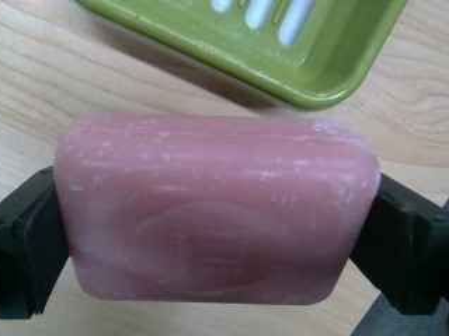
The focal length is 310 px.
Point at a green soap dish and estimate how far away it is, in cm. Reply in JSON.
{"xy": [296, 46], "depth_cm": 14.4}
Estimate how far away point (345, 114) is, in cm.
16.2
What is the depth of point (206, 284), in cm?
8.1
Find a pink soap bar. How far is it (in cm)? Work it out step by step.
Position in the image: (216, 205)
Opposite edges: (61, 206), (367, 212)
Span in the image = sqrt((367 - 61)^2 + (212 - 206)^2) = 306 px
True span ≈ 7.2 cm
Depth = focal length * true span / span in the image = 310 * 7.2 / 306 = 7.3 cm
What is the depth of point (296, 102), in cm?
12.3
